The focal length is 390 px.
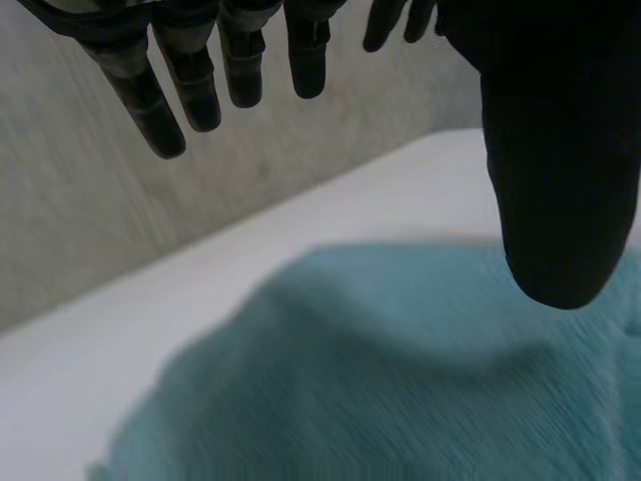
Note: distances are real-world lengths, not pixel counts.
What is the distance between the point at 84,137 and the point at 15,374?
0.32 m

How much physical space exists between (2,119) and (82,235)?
174 mm

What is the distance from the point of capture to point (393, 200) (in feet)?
2.00

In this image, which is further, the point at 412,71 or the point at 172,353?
the point at 412,71

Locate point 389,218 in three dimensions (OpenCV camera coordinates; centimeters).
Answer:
(9.4, -3.5, 54.8)

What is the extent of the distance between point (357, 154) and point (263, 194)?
8.93 inches

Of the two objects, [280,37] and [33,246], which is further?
[280,37]

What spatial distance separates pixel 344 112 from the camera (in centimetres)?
78.4

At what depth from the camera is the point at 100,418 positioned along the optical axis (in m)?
0.32

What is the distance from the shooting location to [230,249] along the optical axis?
0.58 meters

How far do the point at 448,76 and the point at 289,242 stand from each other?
0.66m

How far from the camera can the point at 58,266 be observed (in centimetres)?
55.7

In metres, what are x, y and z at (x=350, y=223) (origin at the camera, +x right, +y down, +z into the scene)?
(0.041, -0.028, 0.561)

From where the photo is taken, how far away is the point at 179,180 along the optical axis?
2.072 ft

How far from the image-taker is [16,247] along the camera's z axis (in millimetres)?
528

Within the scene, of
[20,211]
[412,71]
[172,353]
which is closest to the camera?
[172,353]

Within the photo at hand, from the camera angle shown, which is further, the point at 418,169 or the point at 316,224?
the point at 418,169

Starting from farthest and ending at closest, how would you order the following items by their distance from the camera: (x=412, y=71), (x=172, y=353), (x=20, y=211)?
(x=412, y=71)
(x=20, y=211)
(x=172, y=353)

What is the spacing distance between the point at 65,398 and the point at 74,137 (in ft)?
1.19

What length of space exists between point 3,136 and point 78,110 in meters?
0.10

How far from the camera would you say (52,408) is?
34.7 cm

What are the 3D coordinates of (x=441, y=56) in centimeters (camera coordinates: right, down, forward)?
(27.9, -43.7, 91.1)

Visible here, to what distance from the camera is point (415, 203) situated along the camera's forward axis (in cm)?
58.1
